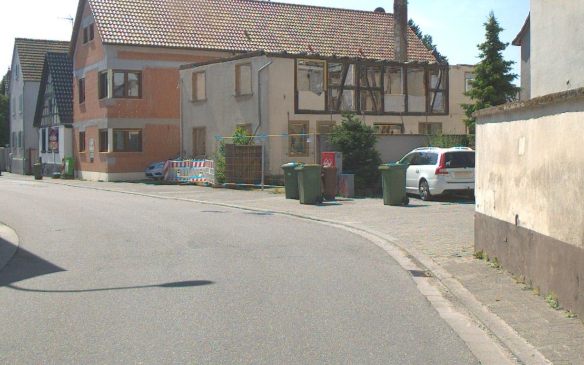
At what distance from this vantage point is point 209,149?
118 feet

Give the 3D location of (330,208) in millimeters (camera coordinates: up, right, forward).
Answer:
(-644, 1022, 20387)

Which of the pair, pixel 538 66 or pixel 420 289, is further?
pixel 538 66

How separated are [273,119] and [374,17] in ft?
76.6

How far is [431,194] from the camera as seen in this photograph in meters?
22.2

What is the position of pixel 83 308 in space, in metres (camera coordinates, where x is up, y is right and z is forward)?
(-1.15, -2.00, 7.54)

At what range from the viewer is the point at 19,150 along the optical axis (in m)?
60.7

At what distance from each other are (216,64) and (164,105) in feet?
25.6

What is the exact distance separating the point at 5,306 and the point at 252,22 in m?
40.4

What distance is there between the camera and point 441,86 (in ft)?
140

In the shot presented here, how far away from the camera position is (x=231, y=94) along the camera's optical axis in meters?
34.3

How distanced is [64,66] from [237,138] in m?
22.4

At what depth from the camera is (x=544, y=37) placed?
1079 centimetres

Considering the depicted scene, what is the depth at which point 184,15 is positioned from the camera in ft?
146

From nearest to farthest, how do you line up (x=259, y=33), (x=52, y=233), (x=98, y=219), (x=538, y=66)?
(x=538, y=66) < (x=52, y=233) < (x=98, y=219) < (x=259, y=33)

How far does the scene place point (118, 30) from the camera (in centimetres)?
4139

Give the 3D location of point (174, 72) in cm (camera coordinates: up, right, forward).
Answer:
(580, -644, 4242)

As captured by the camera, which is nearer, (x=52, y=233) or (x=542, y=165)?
(x=542, y=165)

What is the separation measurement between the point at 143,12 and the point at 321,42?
11079mm

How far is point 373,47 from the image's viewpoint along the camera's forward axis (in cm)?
4933

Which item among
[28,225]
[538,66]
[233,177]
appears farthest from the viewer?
[233,177]

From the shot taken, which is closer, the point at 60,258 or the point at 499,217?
the point at 499,217

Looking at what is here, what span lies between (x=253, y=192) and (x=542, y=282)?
66.9ft
